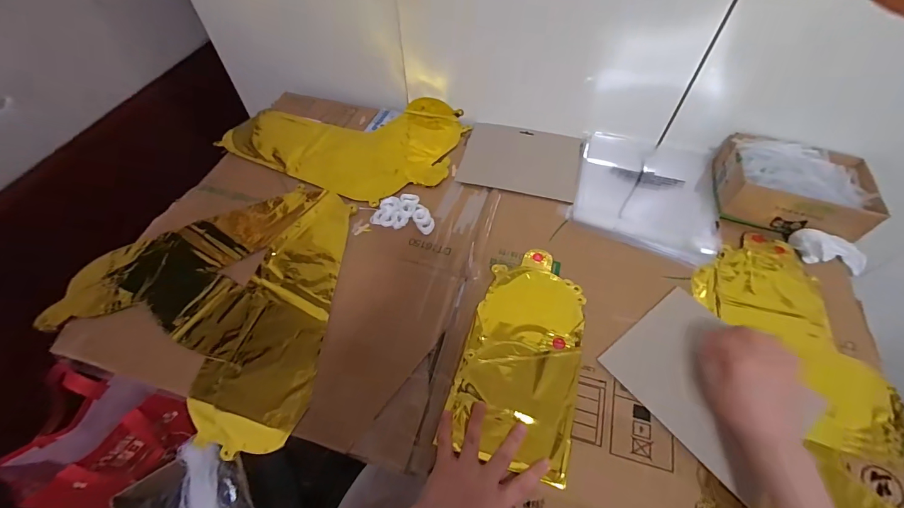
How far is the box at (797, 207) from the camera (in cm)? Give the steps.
Edge pixels: (711, 172), (889, 211)
True span ≈ 26.6 cm
Apparent span = sqrt((889 - 711)^2 + (211 - 172)^2) = 182 px
Focal length ≈ 390 px
Depth = focal length * true span / apparent span = 390 * 26.6 / 182 = 57.0 cm
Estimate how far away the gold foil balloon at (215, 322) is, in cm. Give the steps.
Edge pixels: (350, 205), (195, 426)
True span ≈ 36.8 cm
Apparent span = sqrt((350 - 195)^2 + (426 - 205)^2) = 270 px
Depth = focal length * true span / apparent span = 390 * 36.8 / 270 = 53.2 cm
